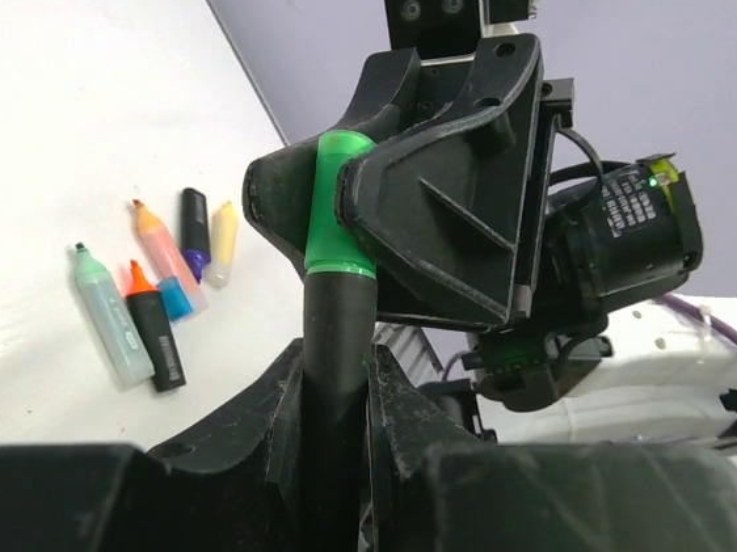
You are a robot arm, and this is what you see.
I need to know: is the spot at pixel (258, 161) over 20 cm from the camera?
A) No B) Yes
A
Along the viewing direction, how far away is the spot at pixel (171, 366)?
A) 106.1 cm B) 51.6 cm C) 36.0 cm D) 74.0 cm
C
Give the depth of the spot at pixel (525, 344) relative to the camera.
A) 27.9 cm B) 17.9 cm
A
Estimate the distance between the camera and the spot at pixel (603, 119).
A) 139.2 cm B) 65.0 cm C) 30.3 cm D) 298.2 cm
B
